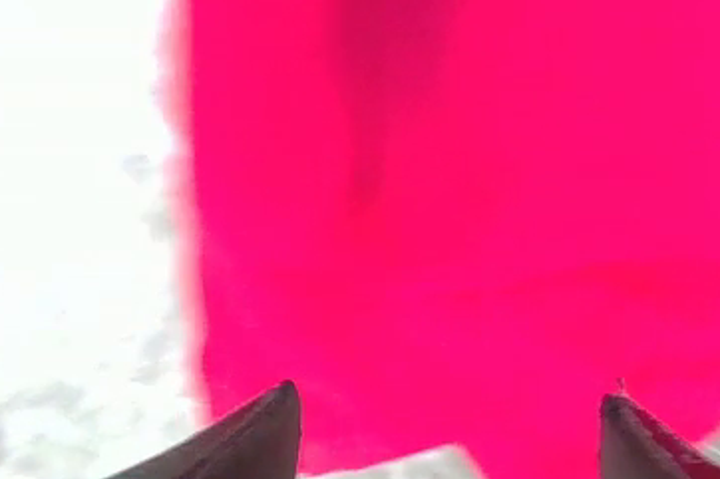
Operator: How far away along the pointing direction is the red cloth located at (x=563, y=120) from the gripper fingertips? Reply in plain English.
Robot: About 4.0 inches.
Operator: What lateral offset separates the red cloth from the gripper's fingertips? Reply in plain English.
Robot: Something like 1.1 inches to the right.
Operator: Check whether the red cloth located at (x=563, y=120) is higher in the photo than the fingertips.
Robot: Yes.
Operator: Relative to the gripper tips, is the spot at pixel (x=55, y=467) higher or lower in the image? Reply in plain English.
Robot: In the image, the spot at pixel (x=55, y=467) appears lower than the gripper tips.
